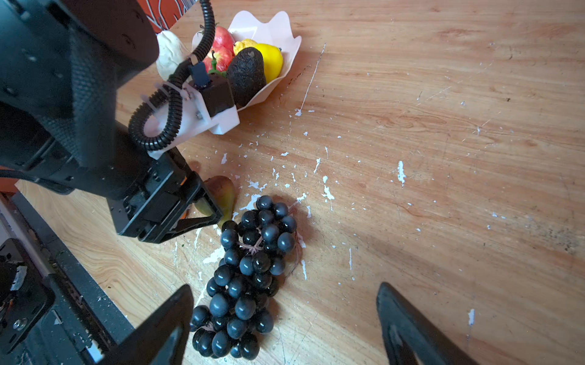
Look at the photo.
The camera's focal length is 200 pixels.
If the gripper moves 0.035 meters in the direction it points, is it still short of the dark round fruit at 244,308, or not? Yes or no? yes
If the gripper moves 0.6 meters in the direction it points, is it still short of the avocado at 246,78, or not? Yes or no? no
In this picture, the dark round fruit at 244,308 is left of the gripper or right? left
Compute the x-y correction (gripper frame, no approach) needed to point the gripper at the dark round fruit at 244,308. 0.037 meters to the left, then 0.088 meters down
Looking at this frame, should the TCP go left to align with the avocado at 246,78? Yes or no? yes
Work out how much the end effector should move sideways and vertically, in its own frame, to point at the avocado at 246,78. 0.056 meters to the left, then 0.077 meters up
